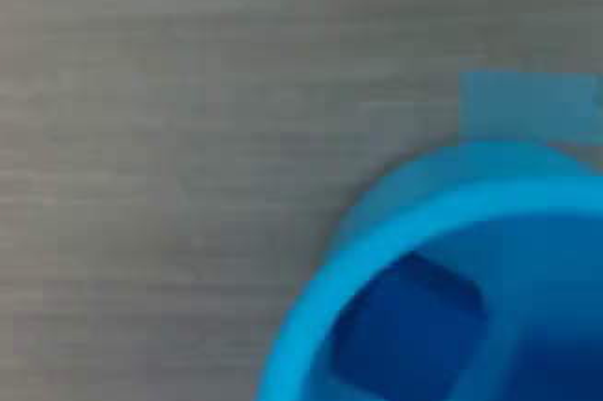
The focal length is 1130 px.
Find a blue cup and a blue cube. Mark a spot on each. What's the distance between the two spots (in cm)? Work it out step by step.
Blue cup: pixel (507, 296), depth ≈ 26.1 cm
Blue cube: pixel (409, 335), depth ≈ 23.6 cm
Offset across the image ≈ 2.4 cm
Depth offset = 26.1 − 23.6 = 2.5 cm
Total distance = √(offset across the image² + depth offset²) = √(2.4² + 2.5²) = 3.5 cm
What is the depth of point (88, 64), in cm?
25.9
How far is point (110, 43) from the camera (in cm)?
25.8
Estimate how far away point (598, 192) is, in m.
0.19
